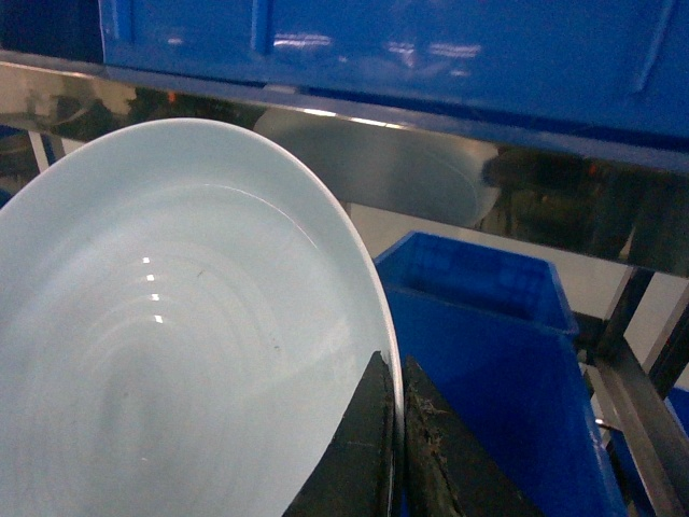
> Pixel <392, 353> is how far from the camera? Roughly is fine.
around 4 inches
> Let me know the depth of pixel <543, 68>. Roughly is fine.
around 7 inches
> Need depth of pixel <241, 64> from the camera. Roughly is fine.
around 10 inches
> Next: pixel <376, 54> or pixel <173, 379>, which is closer to the camera?
pixel <173, 379>
> depth from camera for pixel <662, 44>
Roughly is fine.
around 6 inches
> distance from camera to pixel <198, 472>? Roughly is fine.
around 5 inches
